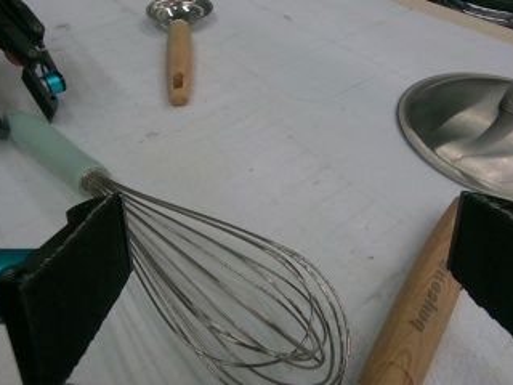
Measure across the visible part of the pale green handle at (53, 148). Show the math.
Real size ≈ 2.1 cm
Endpoints: (42, 163), (62, 137)
Apparent size = √((62 - 42)² + (163 - 137)²) = 33 px
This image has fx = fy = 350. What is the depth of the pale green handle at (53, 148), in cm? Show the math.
Depth = focal length × real size / apparent size = 350 × 2.1 / 33 = 22.3 cm
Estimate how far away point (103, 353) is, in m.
0.158
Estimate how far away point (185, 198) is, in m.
0.219
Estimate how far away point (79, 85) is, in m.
0.311
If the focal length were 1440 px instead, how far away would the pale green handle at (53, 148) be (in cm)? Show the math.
Depth = focal length × real size / apparent size = 1440 × 2.1 / 33 = 91.6 cm
